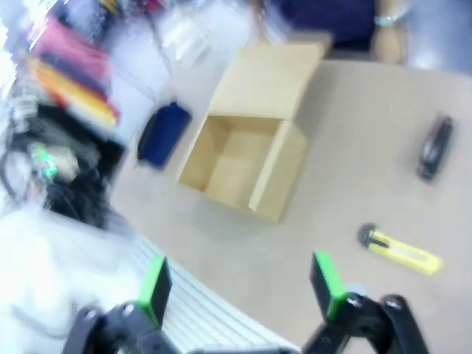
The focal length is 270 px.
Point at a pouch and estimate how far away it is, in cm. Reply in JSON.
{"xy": [163, 133], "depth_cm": 77.9}
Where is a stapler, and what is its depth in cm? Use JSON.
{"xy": [434, 147], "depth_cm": 32.7}
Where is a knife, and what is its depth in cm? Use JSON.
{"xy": [403, 251], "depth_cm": 35.1}
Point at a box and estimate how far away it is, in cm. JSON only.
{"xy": [248, 158], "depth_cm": 61.1}
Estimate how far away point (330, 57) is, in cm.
65.9
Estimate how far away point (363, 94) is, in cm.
48.7
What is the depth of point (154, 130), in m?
0.784
